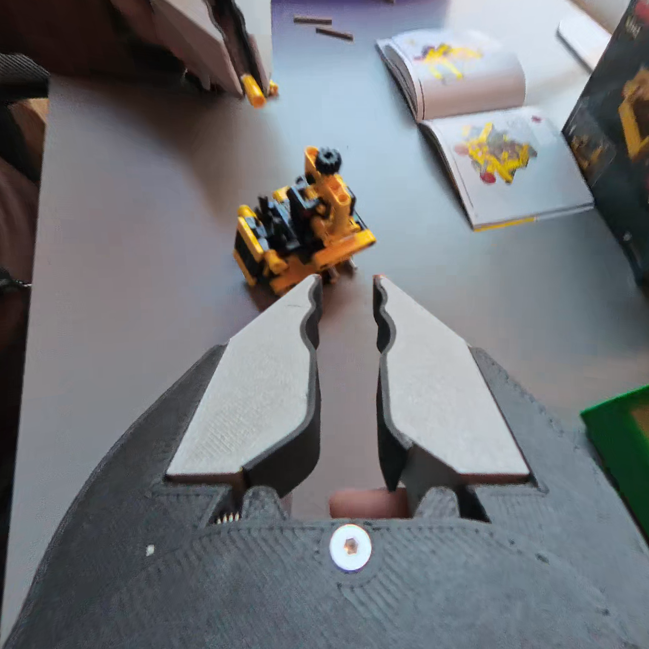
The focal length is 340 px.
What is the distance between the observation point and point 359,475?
0.17 meters

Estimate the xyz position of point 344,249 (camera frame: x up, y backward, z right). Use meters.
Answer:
(0.043, -0.190, 0.012)

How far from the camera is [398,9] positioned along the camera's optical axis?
0.35 m

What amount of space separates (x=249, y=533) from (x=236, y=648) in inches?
0.49

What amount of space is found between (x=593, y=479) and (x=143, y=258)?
9.69 inches

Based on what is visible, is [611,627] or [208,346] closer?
[611,627]

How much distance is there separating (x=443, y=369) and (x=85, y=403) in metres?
0.19

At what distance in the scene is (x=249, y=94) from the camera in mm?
178

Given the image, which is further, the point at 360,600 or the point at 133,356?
the point at 133,356

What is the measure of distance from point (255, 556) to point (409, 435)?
3.5 centimetres

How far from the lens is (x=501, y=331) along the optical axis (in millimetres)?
202

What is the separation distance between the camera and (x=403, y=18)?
1.137 feet

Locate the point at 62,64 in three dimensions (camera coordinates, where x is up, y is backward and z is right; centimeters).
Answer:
(22.1, -29.8, -21.9)

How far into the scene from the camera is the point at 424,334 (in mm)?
98

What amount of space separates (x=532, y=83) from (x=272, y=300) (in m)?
0.33

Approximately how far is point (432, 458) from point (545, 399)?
0.521 ft

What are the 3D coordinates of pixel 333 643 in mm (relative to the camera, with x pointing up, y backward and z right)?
(-38, -43, 1)

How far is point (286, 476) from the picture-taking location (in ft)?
0.24

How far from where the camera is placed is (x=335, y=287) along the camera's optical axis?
0.22 m

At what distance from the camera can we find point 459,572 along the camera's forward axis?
0.05m
